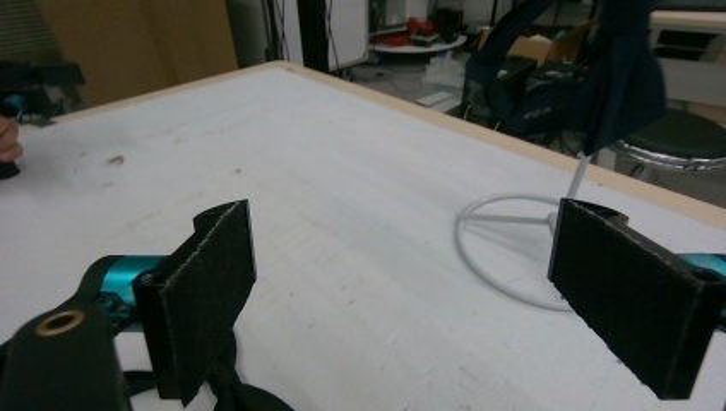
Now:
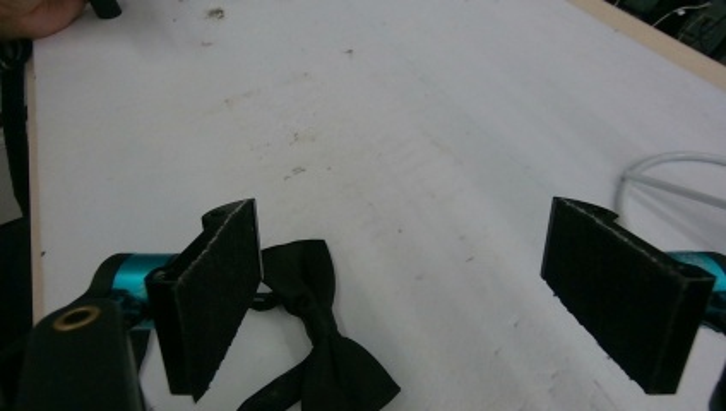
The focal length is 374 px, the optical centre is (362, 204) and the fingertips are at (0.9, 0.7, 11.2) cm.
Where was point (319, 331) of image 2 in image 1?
[222, 384]
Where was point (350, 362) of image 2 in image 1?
[253, 403]
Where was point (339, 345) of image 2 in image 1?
[242, 390]
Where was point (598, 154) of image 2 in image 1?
[438, 207]
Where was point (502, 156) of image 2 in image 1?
[368, 223]
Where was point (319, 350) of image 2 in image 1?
[223, 400]
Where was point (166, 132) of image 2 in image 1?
[68, 261]
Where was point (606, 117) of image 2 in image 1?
[441, 182]
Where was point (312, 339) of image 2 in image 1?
[217, 394]
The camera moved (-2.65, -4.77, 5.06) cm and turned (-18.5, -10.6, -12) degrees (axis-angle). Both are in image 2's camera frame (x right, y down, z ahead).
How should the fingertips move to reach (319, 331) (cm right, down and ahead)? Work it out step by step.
Match in image 1: (222, 384)
Lens distortion: small
Without the rotation = (222, 384) rotated by (18.5, 10.6, 12) degrees = (287, 225)
Disparity in y = 225 − 331 = -106 px
Pixels from centre = 225 − 204 = 21 px
Depth = (focal length × move down − pixels from centre × move ahead) ÷ disparity = (374 × (-4.77) − 21 × 5.06) ÷ (-106) = (-1783.98 − 106.26) ÷ (-106) = -1890.24 ÷ (-106) = 17.8 cm
Right of the camera = (x − centre x) × depth ÷ focal length = (319 − 362) × 17.8 ÷ 374 = -2.0 cm
Down from the camera = (y − centre y) × depth ÷ focal length = (331 − 204) × 17.8 ÷ 374 = 6.0 cm
From the fingertips = (right, down, depth) − fingertips = (-2.0, 6.0, 17.8) − (0.9, 0.7, 11.2) = (-2.9, 5.3, 6.6) cm
Between the fingers? no
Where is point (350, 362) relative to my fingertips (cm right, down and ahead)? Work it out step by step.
Match in image 1: (253, 403)
Lens distortion: small
Without the rotation = (253, 403) rotated by (18.5, 10.6, 12) degrees = (310, 247)
Disparity in y = 247 − 362 = -115 px
Pixels from centre = 247 − 204 = 43 px
Depth = (focal length × move down − pixels from centre × move ahead) ÷ disparity = (374 × (-4.77) − 43 × 5.06) ÷ (-115) = (-1783.98 − 217.58) ÷ (-115) = -2001.56 ÷ (-115) = 17.4 cm
Right of the camera = (x − centre x) × depth ÷ focal length = (350 − 362) × 17.4 ÷ 374 = -0.6 cm
Down from the camera = (y − centre y) × depth ÷ focal length = (362 − 204) × 17.4 ÷ 374 = 7.4 cm
From the fingertips = (right, down, depth) − fingertips = (-0.6, 7.4, 17.4) − (0.9, 0.7, 11.2) = (-1.5, 6.7, 6.2) cm
Between the fingers? no
